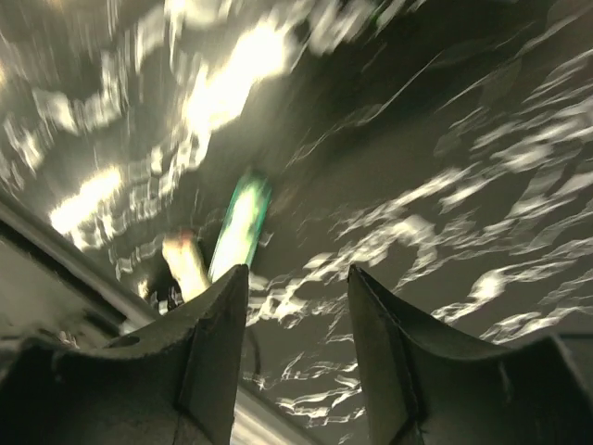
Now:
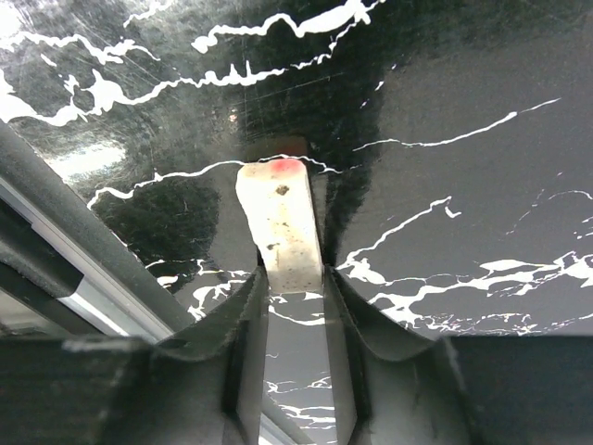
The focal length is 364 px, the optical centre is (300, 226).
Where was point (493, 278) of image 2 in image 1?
[318, 272]
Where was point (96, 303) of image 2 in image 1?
hidden
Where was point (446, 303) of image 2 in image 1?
[308, 294]
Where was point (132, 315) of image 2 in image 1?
hidden
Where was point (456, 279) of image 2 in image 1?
[299, 277]
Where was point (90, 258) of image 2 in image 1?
[132, 309]
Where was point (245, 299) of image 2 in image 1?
on the gripper
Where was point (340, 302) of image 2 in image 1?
on the gripper
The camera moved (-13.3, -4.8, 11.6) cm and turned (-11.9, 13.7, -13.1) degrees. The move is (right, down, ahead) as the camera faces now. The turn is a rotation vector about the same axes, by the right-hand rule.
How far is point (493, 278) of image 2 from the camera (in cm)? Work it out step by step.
In image 1: (318, 272)
Lens distortion: small
Without the rotation = (318, 272) rotated by (11.9, -13.7, 13.1) degrees = (228, 189)
Shift in x = 228 - 493 = -265 px
Pixels from centre = 228 - 300 = -72 px
Depth = (focal length · move right - pixels from centre · move ahead) / shift = (364 · (-13.3) - (-72) · 11.6) / (-265) = (-4841.2 - (-835.2)) / (-265) = -4006 / (-265) = 15.1 cm
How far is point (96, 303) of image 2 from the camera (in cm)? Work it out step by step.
In image 1: hidden, so can't triangulate
Depth ≈ 17.7 cm
